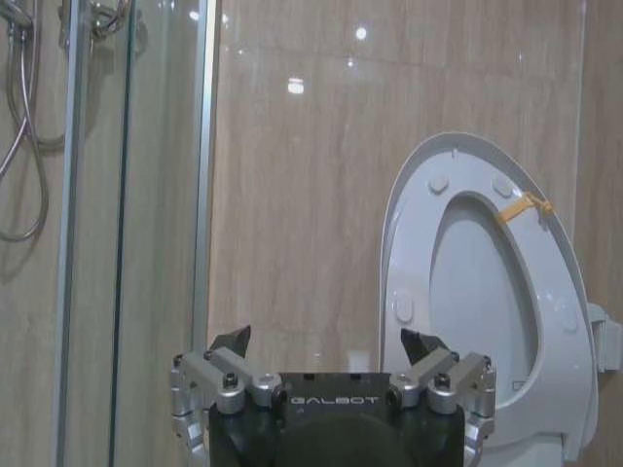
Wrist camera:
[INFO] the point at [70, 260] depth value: 387 mm
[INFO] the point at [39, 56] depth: 865 mm
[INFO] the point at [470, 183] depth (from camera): 632 mm
